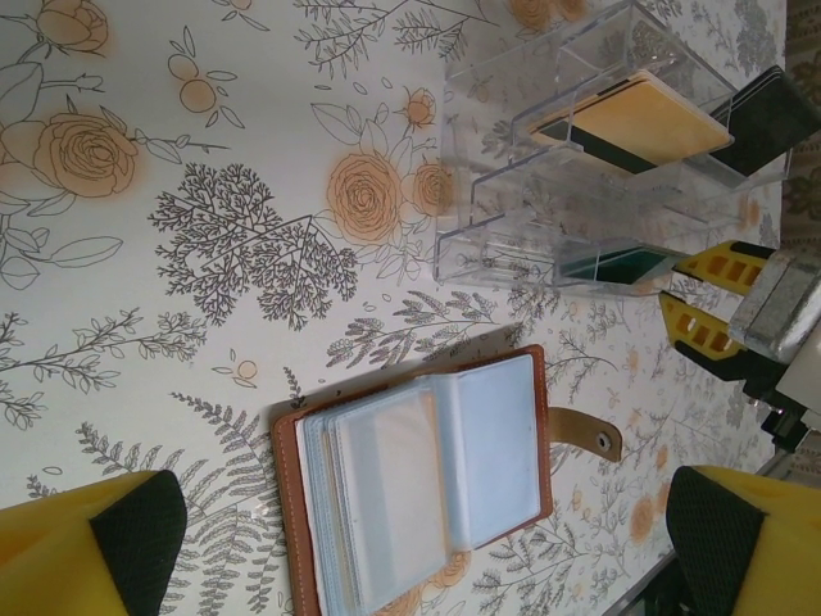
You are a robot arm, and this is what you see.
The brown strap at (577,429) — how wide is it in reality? The width across the brown strap at (577,429) works out to 19 mm.
